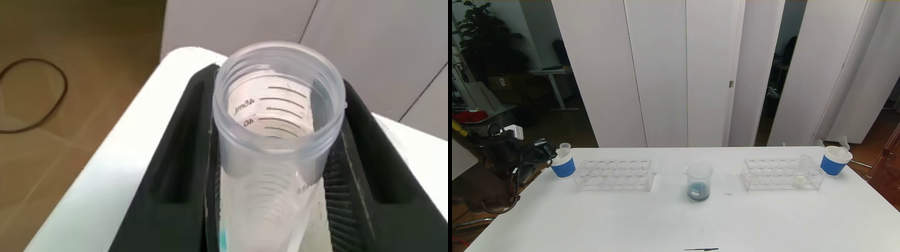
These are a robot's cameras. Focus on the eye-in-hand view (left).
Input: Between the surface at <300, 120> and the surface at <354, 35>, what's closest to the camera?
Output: The surface at <300, 120>
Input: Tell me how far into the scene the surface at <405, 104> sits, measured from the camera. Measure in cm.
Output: About 119.6 cm
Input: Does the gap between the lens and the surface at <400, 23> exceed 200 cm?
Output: No
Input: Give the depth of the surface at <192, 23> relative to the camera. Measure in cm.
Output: About 102.6 cm
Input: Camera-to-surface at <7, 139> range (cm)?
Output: About 109.7 cm
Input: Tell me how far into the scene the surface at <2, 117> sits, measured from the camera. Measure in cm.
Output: About 113.8 cm
